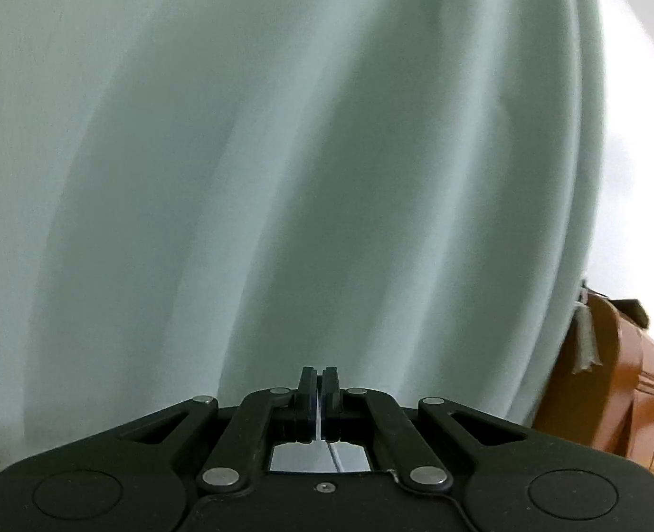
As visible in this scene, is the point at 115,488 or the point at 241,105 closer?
the point at 115,488

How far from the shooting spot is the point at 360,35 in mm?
316

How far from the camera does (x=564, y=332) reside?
457mm

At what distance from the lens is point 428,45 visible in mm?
329

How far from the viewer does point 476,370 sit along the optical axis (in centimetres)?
40.8

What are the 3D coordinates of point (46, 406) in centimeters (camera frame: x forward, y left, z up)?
(21.9, 24.6, -11.8)

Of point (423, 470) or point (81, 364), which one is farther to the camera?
point (81, 364)

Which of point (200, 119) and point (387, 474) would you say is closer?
point (387, 474)

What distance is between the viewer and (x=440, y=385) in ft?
1.362

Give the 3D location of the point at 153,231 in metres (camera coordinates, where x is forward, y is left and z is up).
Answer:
(0.246, 0.132, 0.028)

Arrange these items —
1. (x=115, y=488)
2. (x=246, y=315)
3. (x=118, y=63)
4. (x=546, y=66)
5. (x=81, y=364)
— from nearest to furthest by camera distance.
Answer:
1. (x=115, y=488)
2. (x=118, y=63)
3. (x=81, y=364)
4. (x=246, y=315)
5. (x=546, y=66)

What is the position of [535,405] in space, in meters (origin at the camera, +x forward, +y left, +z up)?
(0.471, -0.338, -0.221)

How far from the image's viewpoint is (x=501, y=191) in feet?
1.309

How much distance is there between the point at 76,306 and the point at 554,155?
0.556 metres

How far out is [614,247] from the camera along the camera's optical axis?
606 mm

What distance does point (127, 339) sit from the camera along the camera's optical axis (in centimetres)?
24.9

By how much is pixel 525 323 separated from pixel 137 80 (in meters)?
0.484

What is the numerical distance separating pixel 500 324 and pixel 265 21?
423mm

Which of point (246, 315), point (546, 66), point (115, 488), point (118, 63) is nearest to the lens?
point (115, 488)

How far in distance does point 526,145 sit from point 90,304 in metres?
0.512

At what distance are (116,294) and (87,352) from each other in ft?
0.189

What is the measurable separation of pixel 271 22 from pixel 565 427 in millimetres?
656

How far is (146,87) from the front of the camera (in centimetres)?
21.7
